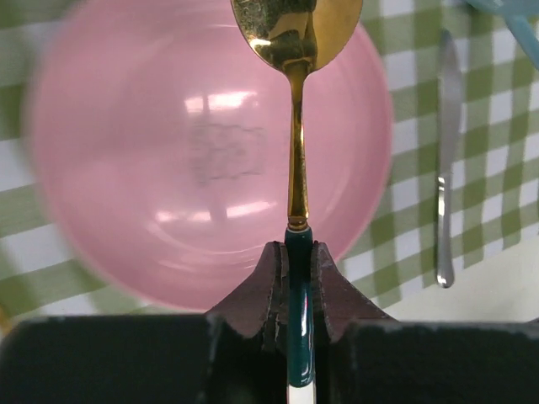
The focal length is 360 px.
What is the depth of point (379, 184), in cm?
25.2
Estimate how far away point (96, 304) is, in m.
0.23
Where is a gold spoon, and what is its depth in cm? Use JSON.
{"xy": [297, 31], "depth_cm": 11.4}
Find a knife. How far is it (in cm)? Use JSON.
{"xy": [451, 97], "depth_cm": 30.1}
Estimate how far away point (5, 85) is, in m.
0.17
